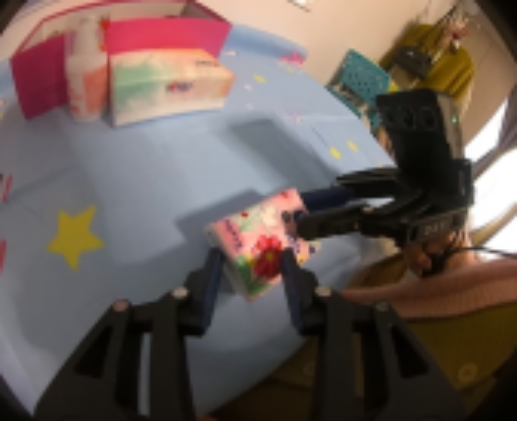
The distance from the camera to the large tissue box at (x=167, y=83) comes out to 14 cm.
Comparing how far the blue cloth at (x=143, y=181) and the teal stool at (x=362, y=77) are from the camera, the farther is the teal stool.
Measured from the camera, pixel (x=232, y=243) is 11 cm away.
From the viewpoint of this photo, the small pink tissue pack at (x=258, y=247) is 12 cm away.
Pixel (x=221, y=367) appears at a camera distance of 10 cm.
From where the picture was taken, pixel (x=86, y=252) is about 9 cm away.
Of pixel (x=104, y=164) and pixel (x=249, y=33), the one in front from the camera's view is pixel (x=104, y=164).
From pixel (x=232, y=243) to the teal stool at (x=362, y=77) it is 88 cm.
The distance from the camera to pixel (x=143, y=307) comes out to 7 cm.
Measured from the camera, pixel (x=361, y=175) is 18 cm away.
